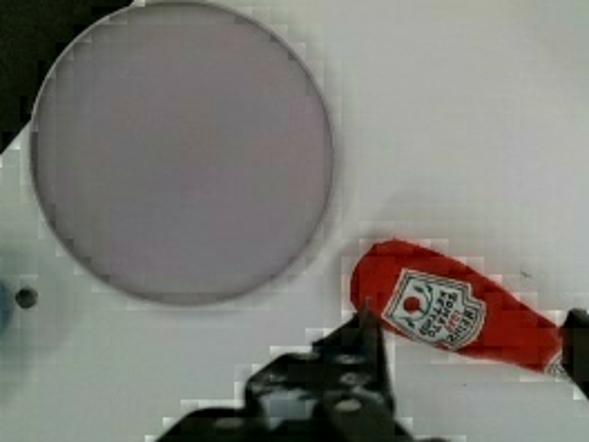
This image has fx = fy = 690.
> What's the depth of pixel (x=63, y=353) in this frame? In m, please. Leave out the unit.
0.58
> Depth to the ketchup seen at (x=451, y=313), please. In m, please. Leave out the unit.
0.55
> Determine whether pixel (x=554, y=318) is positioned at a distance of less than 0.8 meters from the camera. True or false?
True
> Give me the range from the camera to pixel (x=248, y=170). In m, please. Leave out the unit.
0.56
